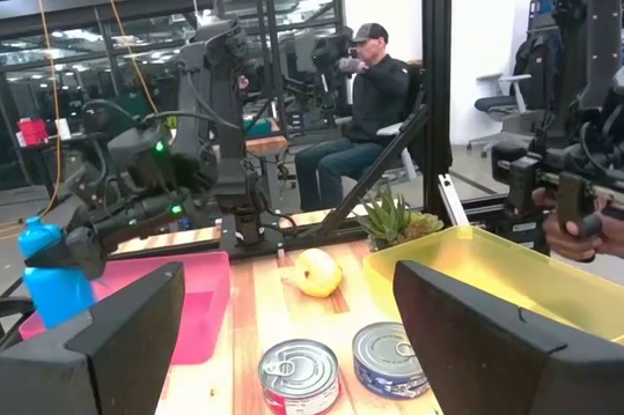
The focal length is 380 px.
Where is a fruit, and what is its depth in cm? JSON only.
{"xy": [317, 278], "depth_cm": 54.8}
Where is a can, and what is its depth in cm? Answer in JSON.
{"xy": [299, 364], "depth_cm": 40.0}
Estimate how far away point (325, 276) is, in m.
0.55
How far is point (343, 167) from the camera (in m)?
2.13
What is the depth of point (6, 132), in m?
4.26
